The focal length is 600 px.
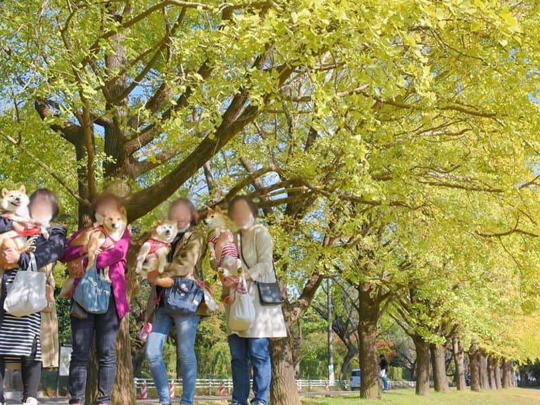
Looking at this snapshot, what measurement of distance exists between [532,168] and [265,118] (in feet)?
18.9

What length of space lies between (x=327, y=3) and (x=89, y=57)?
3.77 metres

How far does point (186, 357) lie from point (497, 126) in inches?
220

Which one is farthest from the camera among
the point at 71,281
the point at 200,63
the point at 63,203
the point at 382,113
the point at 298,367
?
the point at 298,367

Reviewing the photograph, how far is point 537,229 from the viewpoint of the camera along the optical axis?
32.2ft

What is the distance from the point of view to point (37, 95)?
6.96m

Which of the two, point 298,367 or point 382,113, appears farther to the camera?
point 298,367

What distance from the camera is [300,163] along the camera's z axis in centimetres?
1011

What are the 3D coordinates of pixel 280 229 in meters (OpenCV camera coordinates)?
(0.21, 0.54, 12.15)

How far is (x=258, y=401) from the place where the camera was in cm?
624

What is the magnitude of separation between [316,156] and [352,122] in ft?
10.3

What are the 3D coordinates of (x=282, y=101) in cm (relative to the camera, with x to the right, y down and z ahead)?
(16, -128, 756)

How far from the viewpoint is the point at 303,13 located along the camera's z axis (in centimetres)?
488

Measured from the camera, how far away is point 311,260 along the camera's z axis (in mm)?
13131

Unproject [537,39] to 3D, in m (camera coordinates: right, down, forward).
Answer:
(3.05, -1.85, 6.86)

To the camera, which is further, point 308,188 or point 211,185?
point 211,185

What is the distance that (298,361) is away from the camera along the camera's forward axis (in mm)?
38512

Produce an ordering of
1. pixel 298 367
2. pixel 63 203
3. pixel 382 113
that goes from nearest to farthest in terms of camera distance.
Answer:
1. pixel 382 113
2. pixel 63 203
3. pixel 298 367

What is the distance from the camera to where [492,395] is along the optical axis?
36.3 meters

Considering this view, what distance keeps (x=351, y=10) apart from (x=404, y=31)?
0.65 m

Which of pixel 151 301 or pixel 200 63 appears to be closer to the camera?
pixel 151 301

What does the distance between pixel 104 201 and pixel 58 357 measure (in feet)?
4.90

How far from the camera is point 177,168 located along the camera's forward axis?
319 inches
